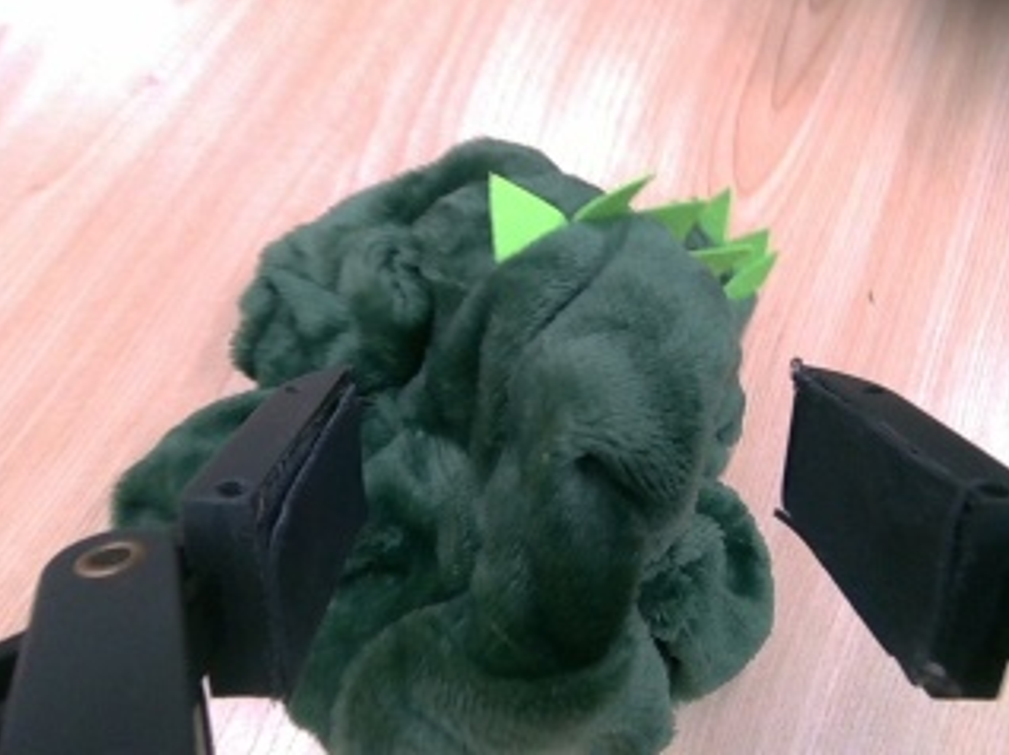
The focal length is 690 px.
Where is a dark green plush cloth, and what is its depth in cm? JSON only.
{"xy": [550, 607], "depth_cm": 11.4}
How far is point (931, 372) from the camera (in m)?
0.220
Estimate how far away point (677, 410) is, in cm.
9.3
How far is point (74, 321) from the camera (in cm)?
22.2
